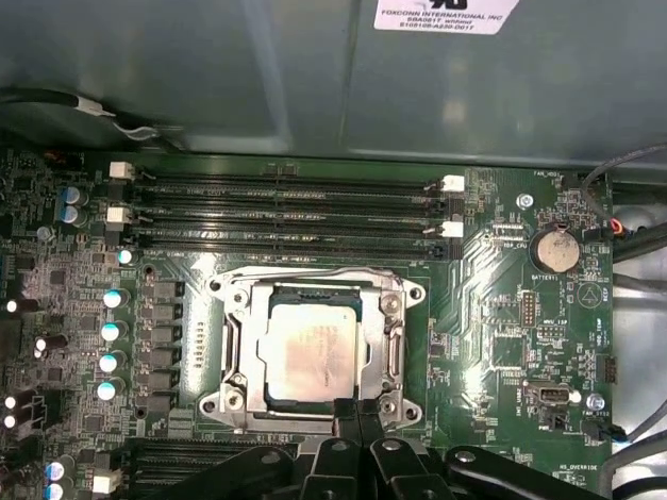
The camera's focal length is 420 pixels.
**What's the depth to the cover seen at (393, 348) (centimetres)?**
About 19.1 centimetres.

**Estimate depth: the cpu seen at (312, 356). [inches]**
It's roughly 7.4 inches from the lens.

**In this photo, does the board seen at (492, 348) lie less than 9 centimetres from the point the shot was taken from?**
no

